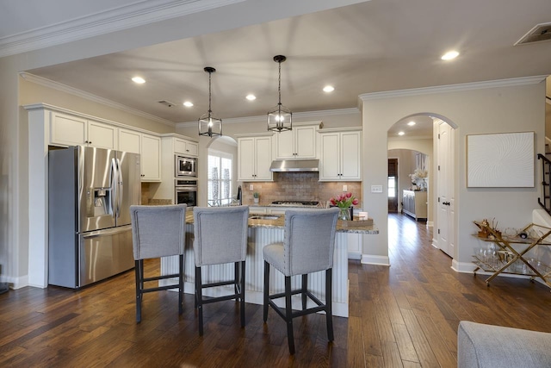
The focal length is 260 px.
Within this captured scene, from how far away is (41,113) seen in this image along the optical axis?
10.3ft

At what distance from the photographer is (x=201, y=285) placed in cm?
226

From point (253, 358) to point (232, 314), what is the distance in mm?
691

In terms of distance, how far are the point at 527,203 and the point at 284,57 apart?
12.4 feet

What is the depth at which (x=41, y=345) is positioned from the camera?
2.04 metres

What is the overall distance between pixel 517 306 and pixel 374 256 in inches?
66.3

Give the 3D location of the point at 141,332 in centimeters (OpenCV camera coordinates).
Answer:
(-116, 128, 221)

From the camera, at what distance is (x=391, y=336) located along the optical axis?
2.16 metres

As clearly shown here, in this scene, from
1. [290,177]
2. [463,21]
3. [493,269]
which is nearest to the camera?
[463,21]

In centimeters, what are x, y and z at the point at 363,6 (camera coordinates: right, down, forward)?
(70, -140, 202)

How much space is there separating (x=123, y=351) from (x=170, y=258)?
44.1 inches

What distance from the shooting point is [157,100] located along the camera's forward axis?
436 cm

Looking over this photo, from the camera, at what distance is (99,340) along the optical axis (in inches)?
82.6

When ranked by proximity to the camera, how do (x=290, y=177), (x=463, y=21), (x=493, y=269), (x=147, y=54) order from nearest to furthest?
(x=463, y=21) → (x=147, y=54) → (x=493, y=269) → (x=290, y=177)

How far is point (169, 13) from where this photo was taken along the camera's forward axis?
247 cm

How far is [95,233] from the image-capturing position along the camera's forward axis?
3.32m

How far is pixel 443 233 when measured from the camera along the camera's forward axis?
470 cm

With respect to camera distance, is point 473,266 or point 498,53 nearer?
point 498,53

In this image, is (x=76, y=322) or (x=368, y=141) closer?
(x=76, y=322)

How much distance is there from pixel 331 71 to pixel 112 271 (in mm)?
3921

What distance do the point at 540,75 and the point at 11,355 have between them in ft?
20.4

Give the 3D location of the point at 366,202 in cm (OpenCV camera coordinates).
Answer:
(145, 29, 409)
